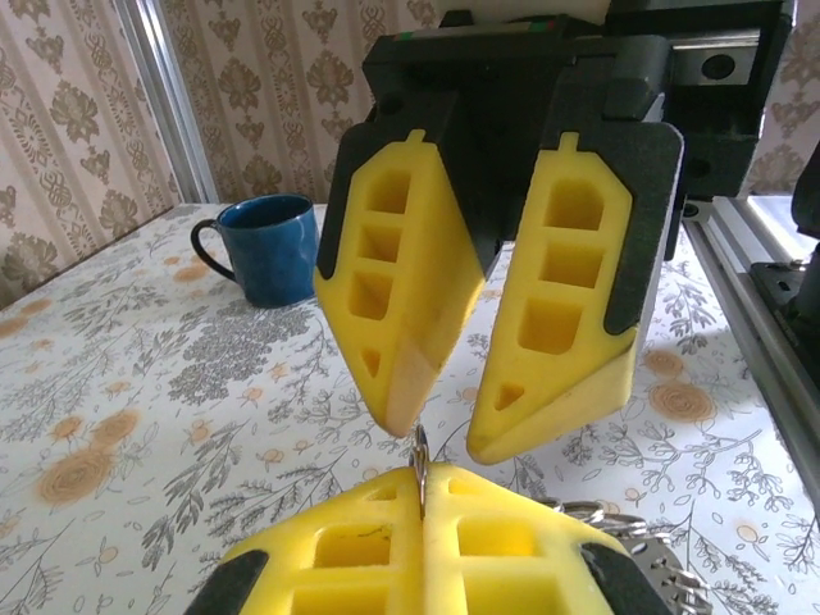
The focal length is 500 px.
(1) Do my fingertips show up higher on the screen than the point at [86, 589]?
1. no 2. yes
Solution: 2
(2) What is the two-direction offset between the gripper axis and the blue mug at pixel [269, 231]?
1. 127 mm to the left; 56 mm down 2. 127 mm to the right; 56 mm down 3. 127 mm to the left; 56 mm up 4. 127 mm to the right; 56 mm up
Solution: 1
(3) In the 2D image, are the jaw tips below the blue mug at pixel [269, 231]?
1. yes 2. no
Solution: 1
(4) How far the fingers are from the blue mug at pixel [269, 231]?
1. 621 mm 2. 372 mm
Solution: 2
